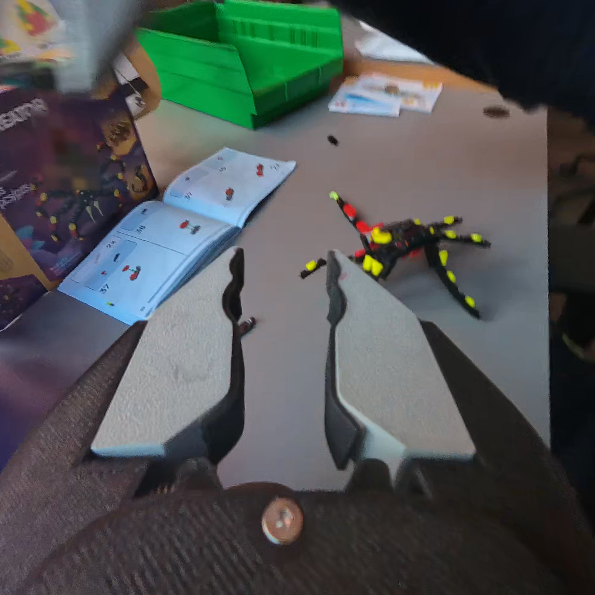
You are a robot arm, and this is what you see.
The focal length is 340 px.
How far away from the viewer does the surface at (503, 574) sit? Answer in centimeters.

4.7 centimeters

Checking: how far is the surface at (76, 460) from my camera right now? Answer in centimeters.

6.1 centimeters

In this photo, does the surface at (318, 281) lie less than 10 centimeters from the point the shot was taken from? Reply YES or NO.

NO

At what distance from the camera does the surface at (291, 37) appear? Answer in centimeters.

54.5 centimeters

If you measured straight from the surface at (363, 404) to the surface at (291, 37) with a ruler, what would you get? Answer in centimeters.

65.7 centimeters

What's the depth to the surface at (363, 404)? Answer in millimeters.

72 millimeters

